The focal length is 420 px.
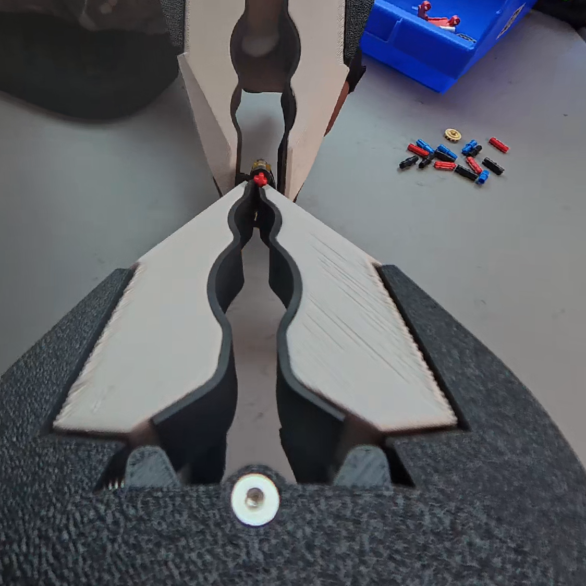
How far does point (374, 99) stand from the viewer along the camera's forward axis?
0.335 m

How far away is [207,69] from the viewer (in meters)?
0.151

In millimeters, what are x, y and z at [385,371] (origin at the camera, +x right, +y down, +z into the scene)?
(15, 13, 77)

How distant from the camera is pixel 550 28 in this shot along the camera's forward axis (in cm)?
47.2

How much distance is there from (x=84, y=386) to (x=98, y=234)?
175 mm

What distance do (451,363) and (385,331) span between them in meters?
0.012

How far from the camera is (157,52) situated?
288 millimetres

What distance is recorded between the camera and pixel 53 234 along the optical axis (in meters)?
0.217

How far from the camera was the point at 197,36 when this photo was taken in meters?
0.151

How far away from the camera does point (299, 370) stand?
0.076 meters

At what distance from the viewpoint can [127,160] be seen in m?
0.252

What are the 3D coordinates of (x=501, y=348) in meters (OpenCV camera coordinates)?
(0.109, 0.026, 0.241)

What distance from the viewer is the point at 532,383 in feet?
0.771

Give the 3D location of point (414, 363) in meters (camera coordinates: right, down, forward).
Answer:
(0.021, 0.011, 0.079)
